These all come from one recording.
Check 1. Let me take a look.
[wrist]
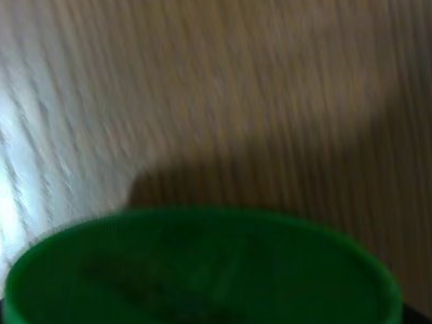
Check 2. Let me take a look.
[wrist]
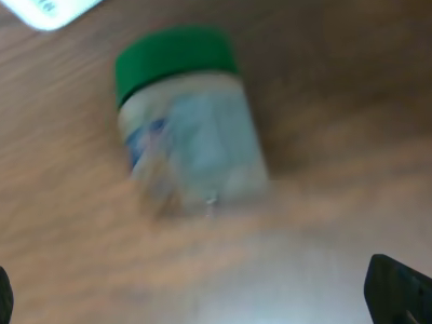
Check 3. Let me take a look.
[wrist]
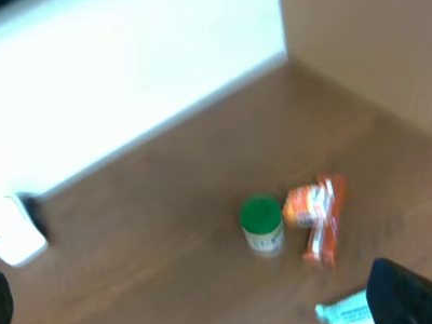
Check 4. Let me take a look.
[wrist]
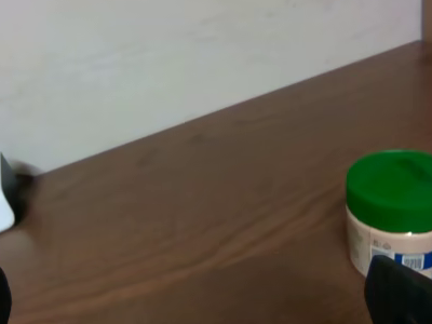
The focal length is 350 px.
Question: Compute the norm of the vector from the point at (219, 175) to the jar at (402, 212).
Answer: approximately 25.6 centimetres

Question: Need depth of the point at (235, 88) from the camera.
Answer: approximately 62.1 centimetres

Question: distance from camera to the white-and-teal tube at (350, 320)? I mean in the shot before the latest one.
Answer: approximately 49.9 centimetres

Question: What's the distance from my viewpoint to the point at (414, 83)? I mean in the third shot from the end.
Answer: approximately 20.5 centimetres

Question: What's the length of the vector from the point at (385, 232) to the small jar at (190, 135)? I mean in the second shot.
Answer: approximately 12.1 centimetres

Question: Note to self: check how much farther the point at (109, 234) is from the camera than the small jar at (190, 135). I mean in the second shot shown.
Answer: approximately 6.6 centimetres

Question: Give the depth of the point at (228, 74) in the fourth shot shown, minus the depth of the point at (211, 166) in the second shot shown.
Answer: 45.3 centimetres

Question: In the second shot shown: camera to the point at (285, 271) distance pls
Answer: approximately 20.1 centimetres

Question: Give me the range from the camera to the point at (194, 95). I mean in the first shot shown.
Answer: approximately 9.7 centimetres

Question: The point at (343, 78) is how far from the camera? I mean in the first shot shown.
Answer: approximately 10.1 centimetres

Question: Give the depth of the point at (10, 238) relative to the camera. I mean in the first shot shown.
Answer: approximately 9.7 centimetres

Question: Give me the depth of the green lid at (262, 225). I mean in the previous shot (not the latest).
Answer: approximately 55.6 centimetres

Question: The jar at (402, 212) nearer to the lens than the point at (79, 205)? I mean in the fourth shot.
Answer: yep

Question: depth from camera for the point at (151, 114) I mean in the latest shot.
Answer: approximately 60.0 centimetres

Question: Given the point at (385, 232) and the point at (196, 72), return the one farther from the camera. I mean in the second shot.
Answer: the point at (385, 232)

